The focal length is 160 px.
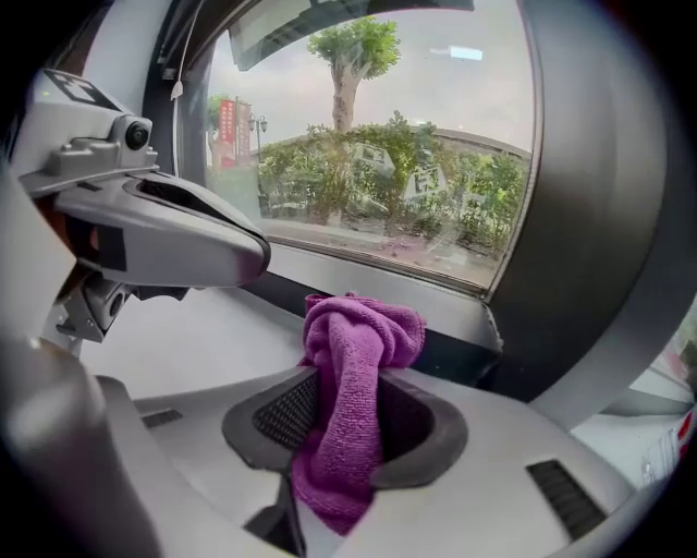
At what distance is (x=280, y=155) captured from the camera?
207mm

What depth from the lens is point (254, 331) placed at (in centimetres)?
16.1

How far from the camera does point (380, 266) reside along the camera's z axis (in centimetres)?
19.1

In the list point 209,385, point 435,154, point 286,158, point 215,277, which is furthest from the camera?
point 286,158

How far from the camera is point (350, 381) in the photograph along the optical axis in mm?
74

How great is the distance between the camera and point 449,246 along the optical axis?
0.159m

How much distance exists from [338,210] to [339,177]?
4.3 cm

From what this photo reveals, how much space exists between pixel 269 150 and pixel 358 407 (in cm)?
33.8

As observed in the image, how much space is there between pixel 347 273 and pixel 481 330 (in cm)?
13.6

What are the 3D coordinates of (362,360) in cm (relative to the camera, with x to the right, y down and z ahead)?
(0.7, 4.1, 8.1)

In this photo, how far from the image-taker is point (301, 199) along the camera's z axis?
0.224m

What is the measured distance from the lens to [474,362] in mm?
101

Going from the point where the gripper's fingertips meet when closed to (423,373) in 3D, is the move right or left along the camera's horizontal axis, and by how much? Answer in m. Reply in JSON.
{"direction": "right", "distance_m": 0.074}

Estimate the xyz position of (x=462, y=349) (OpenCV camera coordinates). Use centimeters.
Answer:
(8.5, 4.9, 10.3)

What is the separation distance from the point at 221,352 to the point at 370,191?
0.237m

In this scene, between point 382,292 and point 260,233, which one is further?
point 382,292

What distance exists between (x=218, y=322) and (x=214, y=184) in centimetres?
39.2

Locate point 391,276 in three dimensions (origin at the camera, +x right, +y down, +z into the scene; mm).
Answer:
(47, -7, 175)

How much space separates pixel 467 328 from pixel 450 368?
3.7 cm

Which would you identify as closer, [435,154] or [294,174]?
[435,154]

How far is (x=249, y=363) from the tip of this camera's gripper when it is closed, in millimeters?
89

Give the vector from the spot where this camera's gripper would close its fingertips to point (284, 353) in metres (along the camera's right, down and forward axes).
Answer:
(-0.053, 0.014, 0.037)

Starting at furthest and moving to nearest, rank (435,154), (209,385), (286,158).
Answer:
(286,158) → (435,154) → (209,385)

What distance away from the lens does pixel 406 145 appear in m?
0.135

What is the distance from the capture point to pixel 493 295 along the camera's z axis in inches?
5.20

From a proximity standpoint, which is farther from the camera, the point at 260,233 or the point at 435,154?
the point at 435,154

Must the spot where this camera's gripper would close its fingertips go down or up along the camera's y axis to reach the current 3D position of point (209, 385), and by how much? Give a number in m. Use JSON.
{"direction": "down", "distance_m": 0.037}
